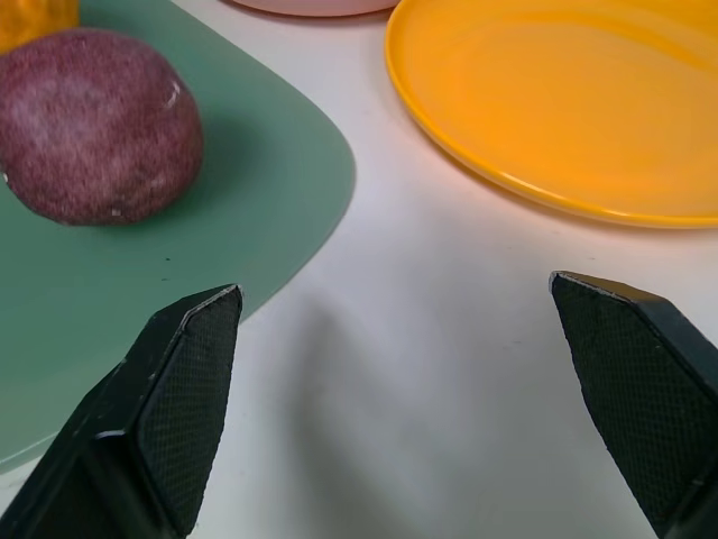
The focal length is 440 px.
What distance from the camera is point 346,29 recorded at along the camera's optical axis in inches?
10.03

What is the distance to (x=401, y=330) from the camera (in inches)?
5.84

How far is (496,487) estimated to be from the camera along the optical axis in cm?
11.9

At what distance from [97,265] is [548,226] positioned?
0.169 m

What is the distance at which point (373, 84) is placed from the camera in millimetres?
224

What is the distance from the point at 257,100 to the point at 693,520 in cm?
21.3

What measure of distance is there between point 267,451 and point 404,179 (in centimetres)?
11.9

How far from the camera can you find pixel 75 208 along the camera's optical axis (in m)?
0.130

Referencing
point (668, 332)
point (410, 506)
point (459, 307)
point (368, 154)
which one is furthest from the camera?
point (368, 154)

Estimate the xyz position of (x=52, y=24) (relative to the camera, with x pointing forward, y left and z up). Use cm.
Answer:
(17.4, 12.0, 9.7)

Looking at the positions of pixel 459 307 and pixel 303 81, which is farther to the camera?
pixel 303 81

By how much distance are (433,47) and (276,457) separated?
0.208 metres

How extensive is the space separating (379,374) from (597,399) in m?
0.069

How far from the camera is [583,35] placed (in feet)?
0.794

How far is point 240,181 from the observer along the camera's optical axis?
0.595ft

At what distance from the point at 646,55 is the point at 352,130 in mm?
166

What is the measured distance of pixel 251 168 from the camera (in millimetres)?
186

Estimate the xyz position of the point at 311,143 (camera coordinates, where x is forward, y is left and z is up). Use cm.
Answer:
(19.6, 1.9, 5.6)

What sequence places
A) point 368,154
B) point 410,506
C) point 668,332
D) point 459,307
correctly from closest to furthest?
1. point 668,332
2. point 410,506
3. point 459,307
4. point 368,154

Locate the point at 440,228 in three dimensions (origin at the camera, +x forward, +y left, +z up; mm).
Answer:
(174, -34, 16)

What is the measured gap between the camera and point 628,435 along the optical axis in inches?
2.90

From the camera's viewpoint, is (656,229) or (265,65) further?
(265,65)

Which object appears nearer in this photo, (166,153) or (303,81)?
(166,153)
